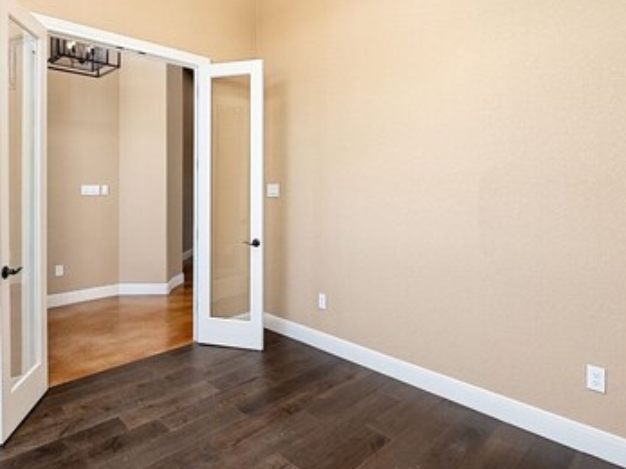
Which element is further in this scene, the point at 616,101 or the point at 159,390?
the point at 159,390

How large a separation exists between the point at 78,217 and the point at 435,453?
4.37 m

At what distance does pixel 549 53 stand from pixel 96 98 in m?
4.63

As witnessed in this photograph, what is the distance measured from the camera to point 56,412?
8.47 ft

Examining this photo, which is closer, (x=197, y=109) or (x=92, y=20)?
(x=92, y=20)

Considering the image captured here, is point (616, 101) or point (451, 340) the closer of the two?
point (616, 101)

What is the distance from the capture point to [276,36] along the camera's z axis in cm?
357

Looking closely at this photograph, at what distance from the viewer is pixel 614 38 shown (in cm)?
193

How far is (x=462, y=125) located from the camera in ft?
8.21

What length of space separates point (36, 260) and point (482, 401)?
2918 mm

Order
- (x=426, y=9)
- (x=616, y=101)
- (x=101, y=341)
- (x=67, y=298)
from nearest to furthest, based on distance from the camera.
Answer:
(x=616, y=101), (x=426, y=9), (x=101, y=341), (x=67, y=298)

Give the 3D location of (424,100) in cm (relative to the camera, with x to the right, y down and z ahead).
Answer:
(74, -92, 265)

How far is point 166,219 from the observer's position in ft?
16.7

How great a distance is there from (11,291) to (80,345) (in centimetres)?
134

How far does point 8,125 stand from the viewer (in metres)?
2.16

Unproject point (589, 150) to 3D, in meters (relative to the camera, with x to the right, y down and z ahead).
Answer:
(1.40, -0.45, 2.07)

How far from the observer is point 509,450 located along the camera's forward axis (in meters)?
2.31

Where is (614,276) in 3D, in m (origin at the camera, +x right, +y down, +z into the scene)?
(1.48, 0.19, 2.08)

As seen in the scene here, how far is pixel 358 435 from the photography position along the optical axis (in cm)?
242

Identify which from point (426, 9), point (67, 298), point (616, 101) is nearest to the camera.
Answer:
point (616, 101)

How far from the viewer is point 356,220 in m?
3.17

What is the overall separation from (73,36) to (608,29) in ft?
10.6

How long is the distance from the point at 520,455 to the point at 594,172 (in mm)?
1494
